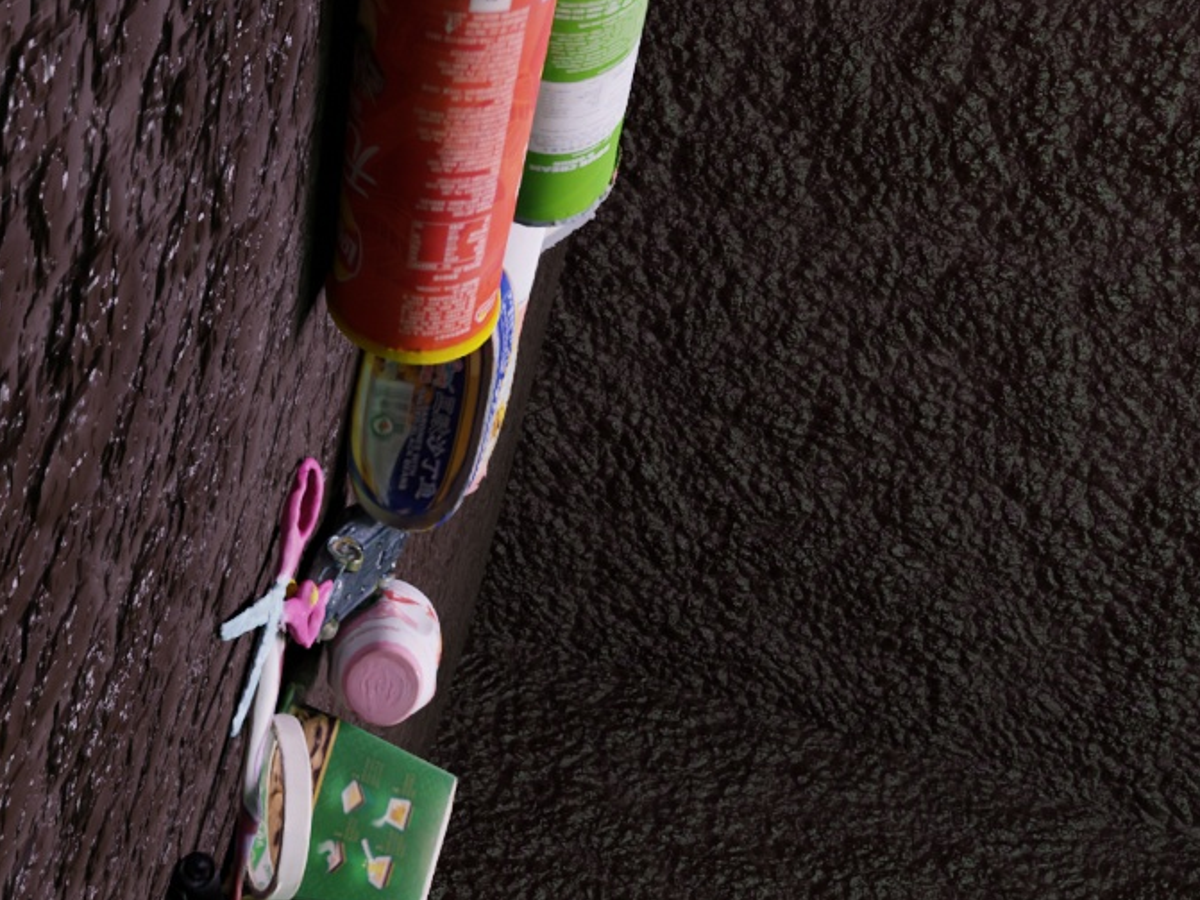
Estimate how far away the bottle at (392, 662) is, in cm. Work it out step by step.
Opposite edges: (389, 579), (389, 727)
True size ≈ 8.2 cm
Size in pixels = 727 - 579 = 148 px
Focal length ≈ 1640 px
Depth = focal length · true size / size in pixels = 1640 · 8.2 / 148 = 90.9 cm
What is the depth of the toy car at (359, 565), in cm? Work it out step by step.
Opposite edges: (402, 529), (320, 639)
True size ≈ 7.3 cm
Size in pixels = √((402 - 320)² + (639 - 529)²) = 137 px
Depth = focal length · true size / size in pixels = 1640 · 7.3 / 137 = 87.4 cm
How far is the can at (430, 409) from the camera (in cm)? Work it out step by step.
Opposite edges: (507, 276), (375, 520)
True size ≈ 14.2 cm
Size in pixels = √((507 - 375)² + (520 - 276)²) = 277 px
Depth = focal length · true size / size in pixels = 1640 · 14.2 / 277 = 84.1 cm
